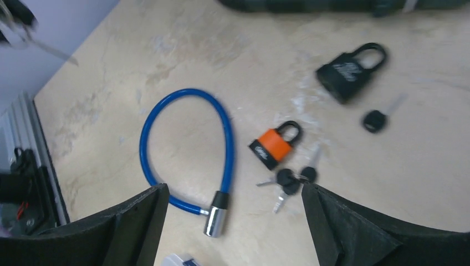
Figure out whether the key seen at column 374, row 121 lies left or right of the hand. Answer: Right.
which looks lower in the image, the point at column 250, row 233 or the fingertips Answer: The point at column 250, row 233.
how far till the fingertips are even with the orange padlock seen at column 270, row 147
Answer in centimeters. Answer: 14.4 cm.
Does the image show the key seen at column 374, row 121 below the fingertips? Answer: No.
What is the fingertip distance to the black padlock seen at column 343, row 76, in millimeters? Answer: 236 mm.
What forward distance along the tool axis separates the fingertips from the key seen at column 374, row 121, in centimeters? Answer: 14.5 cm.
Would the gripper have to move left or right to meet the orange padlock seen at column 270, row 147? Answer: Right.
